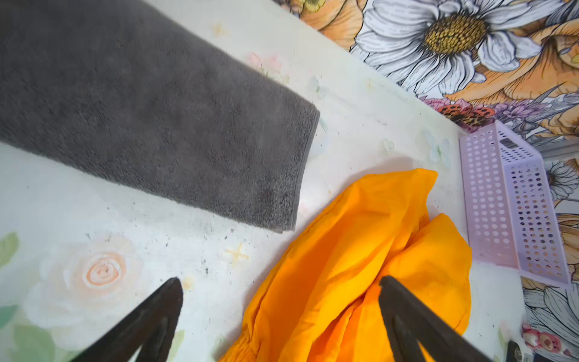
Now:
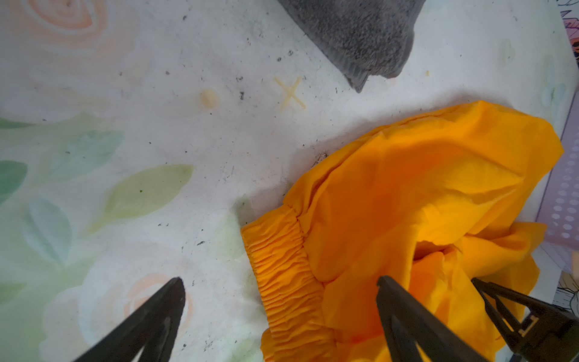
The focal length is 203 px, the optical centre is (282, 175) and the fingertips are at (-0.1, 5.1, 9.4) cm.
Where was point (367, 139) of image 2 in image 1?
[280, 264]
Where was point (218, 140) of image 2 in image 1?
[197, 305]
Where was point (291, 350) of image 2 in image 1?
out of view
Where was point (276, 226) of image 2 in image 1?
[234, 355]
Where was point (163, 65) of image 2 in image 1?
[158, 277]
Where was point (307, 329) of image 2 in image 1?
out of view
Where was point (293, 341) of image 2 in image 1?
out of view
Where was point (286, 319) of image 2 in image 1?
out of view
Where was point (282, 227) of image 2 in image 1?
[238, 354]
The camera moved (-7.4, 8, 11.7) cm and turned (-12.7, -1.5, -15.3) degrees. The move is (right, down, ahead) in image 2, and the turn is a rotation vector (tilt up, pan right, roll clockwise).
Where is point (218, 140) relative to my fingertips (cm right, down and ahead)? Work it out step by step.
Same point in image 1: (197, 305)
Lens distortion: small, but non-square pixels can throw off triangulation
Depth ≈ 14.5 cm
Right of the camera ≈ -4.6 cm
Down from the camera ≈ -2.3 cm
From the fingertips = (right, down, depth) - fingertips = (-4.6, -2.3, 14.5) - (-0.1, 5.1, 9.4) = (-4.5, -7.4, 5.1) cm
Would closing now pinch that exact spot? no
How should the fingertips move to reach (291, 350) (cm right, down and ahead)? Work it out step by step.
Same point in image 1: out of view, so can't triangulate
Depth ≈ 14.0 cm
Right of the camera ≈ 0.6 cm
Down from the camera ≈ 11.3 cm
From the fingertips = (right, down, depth) - fingertips = (0.6, 11.3, 14.0) - (-0.1, 5.1, 9.4) = (0.7, 6.2, 4.6) cm
Would closing now pinch that exact spot? no
